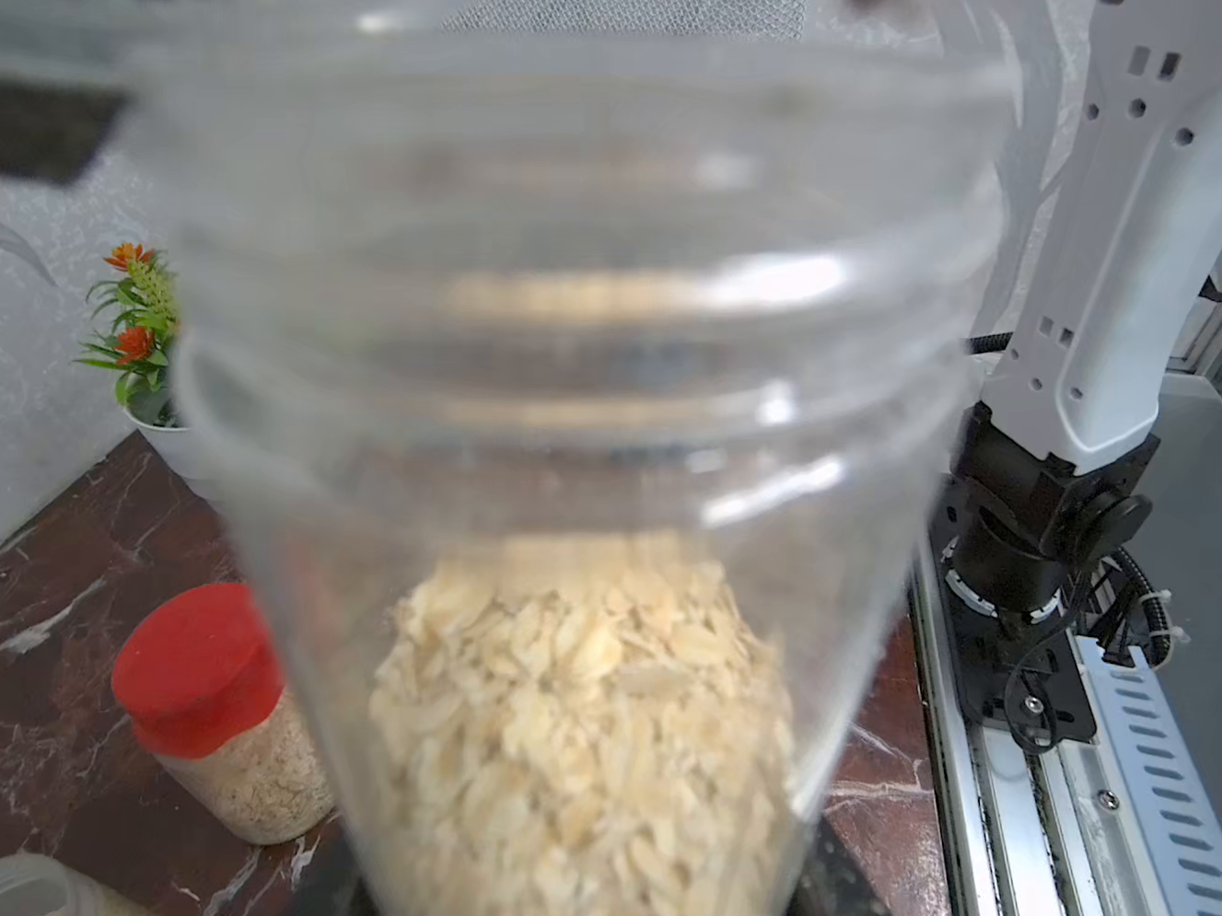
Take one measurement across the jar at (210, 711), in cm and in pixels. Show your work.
True size ≈ 13.3 cm
Edge pixels: (165, 603), (267, 844)
Apparent size = sqrt((267 - 165)^2 + (844 - 603)^2) = 262 px
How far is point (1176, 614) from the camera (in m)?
0.422
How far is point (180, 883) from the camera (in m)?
0.329
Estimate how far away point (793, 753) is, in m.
0.071
